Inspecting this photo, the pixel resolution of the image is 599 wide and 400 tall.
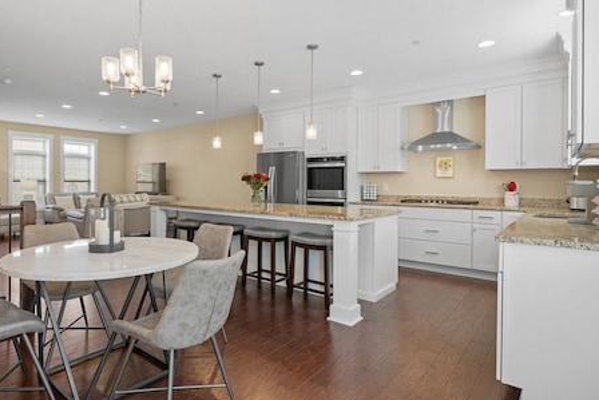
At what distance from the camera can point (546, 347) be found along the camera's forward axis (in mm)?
2000

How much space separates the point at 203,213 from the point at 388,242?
2167mm

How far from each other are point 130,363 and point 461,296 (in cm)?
327

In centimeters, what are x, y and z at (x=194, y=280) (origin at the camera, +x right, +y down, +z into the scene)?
(-46, 34, 151)

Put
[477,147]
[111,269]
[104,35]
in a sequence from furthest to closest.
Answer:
[477,147] > [104,35] > [111,269]

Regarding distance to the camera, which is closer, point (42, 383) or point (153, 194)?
point (42, 383)

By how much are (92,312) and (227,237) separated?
5.14 ft

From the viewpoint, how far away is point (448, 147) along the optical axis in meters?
5.21

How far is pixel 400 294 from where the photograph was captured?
13.1 ft

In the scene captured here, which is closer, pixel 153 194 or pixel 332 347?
pixel 332 347

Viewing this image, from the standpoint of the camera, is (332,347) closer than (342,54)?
Yes

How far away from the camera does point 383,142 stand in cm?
570

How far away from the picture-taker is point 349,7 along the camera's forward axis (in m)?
2.96

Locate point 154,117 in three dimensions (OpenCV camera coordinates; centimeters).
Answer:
(-323, -183, 757)

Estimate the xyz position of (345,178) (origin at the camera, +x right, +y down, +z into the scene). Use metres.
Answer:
(0.65, -0.33, 5.62)

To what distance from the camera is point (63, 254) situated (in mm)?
1897

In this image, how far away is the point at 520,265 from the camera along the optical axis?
6.71ft

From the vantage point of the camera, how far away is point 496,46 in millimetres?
3988

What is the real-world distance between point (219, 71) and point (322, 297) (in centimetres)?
303

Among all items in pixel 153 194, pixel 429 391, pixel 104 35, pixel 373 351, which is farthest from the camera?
pixel 153 194

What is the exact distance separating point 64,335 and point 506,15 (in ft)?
14.4

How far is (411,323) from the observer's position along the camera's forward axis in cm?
322

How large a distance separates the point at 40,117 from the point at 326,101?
20.7 feet
